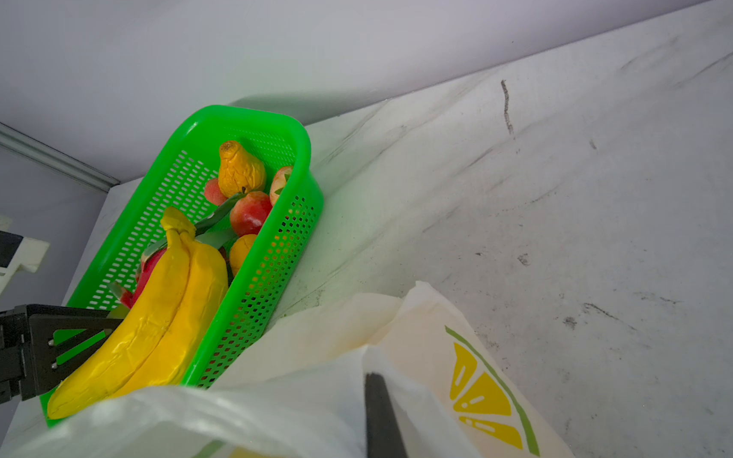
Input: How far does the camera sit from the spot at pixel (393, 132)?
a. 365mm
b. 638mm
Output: a.
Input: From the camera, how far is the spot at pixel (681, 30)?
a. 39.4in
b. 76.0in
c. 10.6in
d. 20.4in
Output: c.
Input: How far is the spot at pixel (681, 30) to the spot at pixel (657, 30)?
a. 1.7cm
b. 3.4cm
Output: a.
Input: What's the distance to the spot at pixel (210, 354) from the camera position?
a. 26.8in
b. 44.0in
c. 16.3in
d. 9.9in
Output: d.
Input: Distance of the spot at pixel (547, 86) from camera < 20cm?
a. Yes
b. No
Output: b.
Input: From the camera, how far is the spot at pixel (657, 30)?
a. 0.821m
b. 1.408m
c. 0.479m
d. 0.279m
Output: d.
